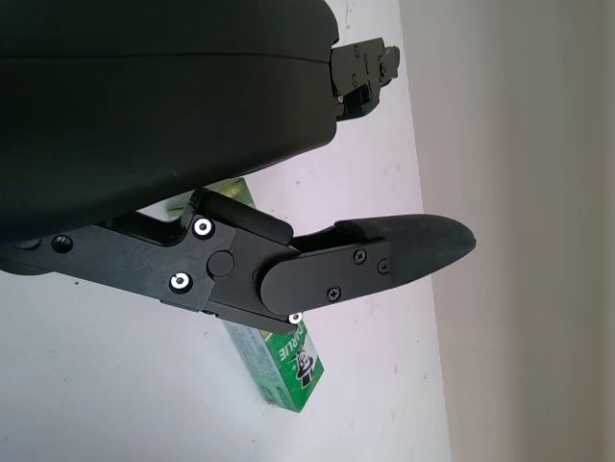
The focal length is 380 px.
What's the depth of the spot at pixel (285, 343) in this frame? A rough figure will do. Tell me briefly. -> Close to 5 inches.
What's the camera depth reading for the spot at pixel (306, 386)? A rough figure will do. Tell me briefly. -> Estimated at 5 inches.
Work out how far the spot at pixel (262, 385) is from the camera's viewpoint. A rough figure will do. Tell me briefly. -> Its depth is about 5 inches.
If I'm looking through this camera, how far away is the spot at pixel (296, 352)? A rough figure will do. Tell me briefly. -> I'd say 5 inches.
